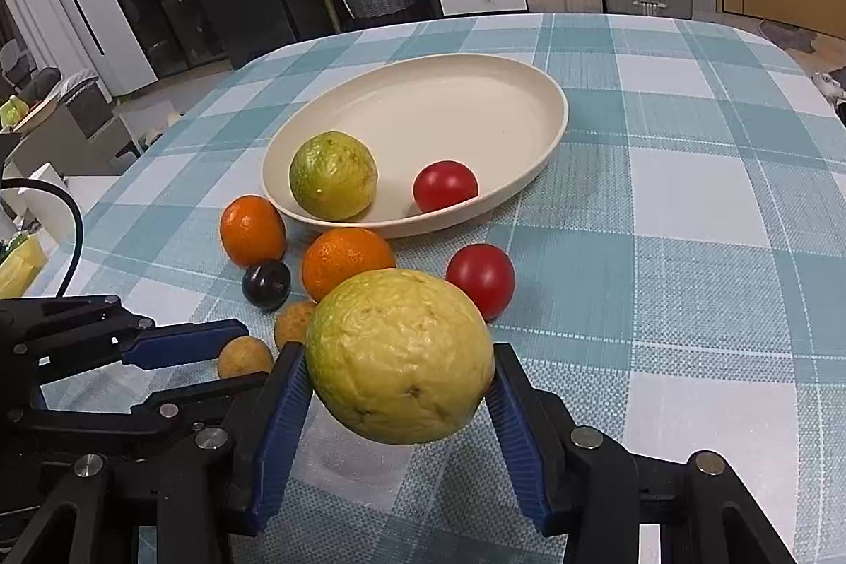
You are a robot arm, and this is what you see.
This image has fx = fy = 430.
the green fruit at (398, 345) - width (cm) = 5
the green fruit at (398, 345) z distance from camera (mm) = 94
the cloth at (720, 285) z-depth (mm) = 154
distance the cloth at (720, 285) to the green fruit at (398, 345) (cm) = 16
